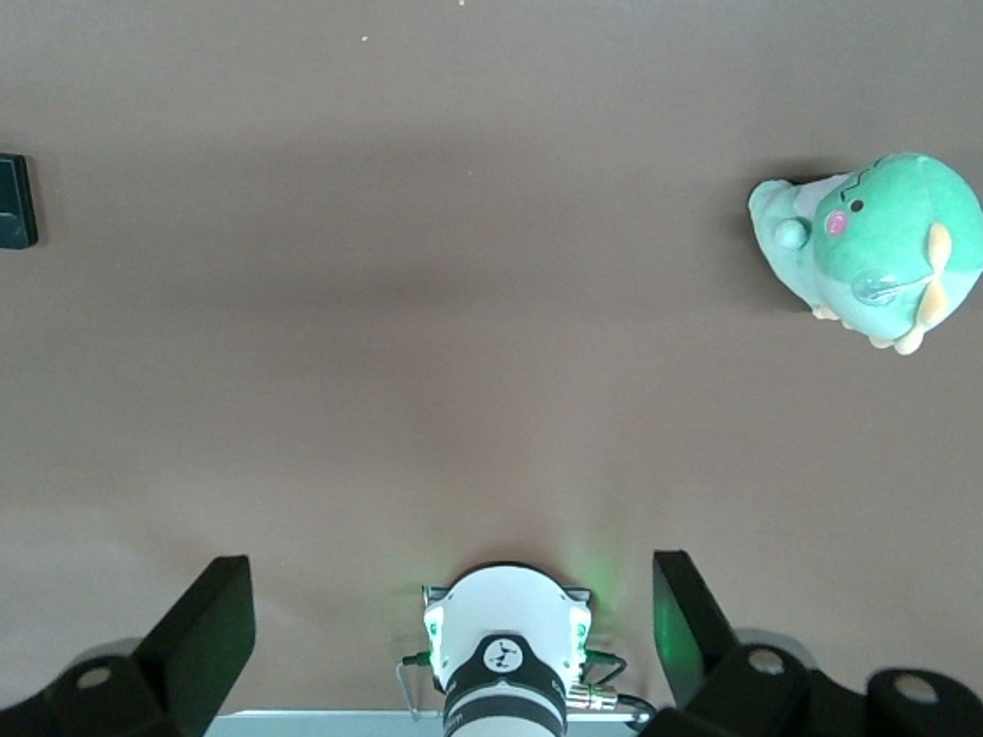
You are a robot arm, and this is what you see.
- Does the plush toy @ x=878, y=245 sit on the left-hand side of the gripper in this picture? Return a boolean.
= False
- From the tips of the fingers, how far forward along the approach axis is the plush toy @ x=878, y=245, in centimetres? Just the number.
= 27.2
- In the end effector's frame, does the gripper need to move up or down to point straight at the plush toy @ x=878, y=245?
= up
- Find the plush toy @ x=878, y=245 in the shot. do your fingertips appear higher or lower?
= Lower
